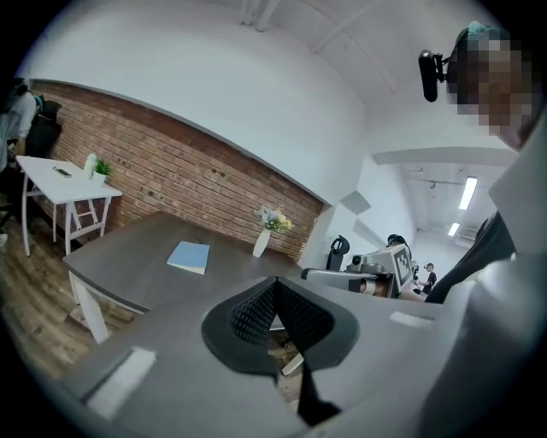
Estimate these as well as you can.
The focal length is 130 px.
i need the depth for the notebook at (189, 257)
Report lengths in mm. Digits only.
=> 473
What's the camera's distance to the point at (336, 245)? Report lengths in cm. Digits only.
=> 116.3
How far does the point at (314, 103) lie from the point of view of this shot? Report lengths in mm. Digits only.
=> 971
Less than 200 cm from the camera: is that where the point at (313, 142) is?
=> Yep.
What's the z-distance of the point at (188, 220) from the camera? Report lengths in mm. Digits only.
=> 875
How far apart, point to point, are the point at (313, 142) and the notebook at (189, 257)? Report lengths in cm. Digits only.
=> 122.5
